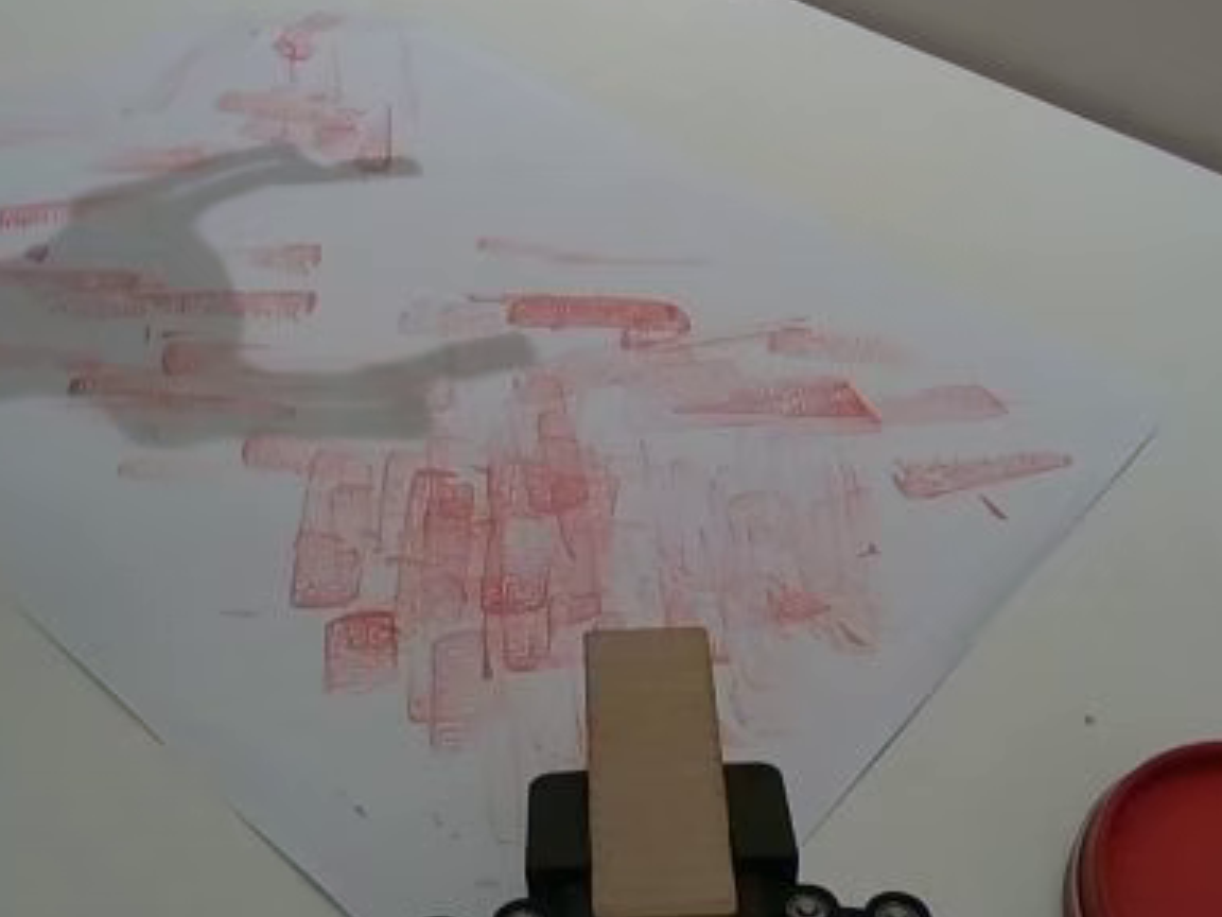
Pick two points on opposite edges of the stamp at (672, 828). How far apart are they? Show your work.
Real size ≈ 1.8 cm
Opposite edges: (585, 832), (728, 827)
Size in pixels = √((728 - 585)² + (832 - 827)²) = 143 px
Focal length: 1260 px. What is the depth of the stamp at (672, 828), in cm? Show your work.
Distance = focal length × real size / size in pixels = 1260 × 1.8 / 143 = 15.9 cm
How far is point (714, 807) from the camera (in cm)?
15.6
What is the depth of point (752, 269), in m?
0.311
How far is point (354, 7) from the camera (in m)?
0.402
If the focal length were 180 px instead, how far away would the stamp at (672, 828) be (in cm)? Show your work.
Distance = focal length × real size / size in pixels = 180 × 1.8 / 143 = 2.3 cm
